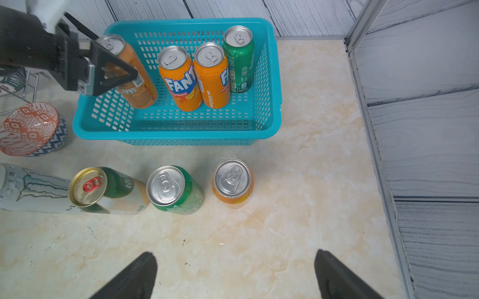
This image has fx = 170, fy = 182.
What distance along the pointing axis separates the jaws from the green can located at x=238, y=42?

306 mm along the approach axis.

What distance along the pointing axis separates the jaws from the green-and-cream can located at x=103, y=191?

126 mm along the approach axis.

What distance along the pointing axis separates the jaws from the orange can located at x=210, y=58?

275 mm along the approach axis.

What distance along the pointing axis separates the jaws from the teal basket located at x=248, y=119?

323 mm along the approach axis.

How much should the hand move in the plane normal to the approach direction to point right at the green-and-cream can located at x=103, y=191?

It's 186 mm left and 54 mm down in the gripper's frame.

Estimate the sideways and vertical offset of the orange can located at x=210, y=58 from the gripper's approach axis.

To line the gripper up with the orange can located at x=210, y=58 in its own frame, it should move 48 mm left and 104 mm up.

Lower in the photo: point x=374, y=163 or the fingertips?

In the photo, the fingertips appear lower than point x=374, y=163.

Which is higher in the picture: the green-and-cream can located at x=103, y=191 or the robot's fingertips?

The green-and-cream can located at x=103, y=191 is higher in the picture.

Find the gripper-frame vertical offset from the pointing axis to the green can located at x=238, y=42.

For the arm to point straight at the green can located at x=238, y=42, its up/down shift in the tool frame is 129 mm up.

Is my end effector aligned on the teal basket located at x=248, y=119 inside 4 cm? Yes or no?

yes

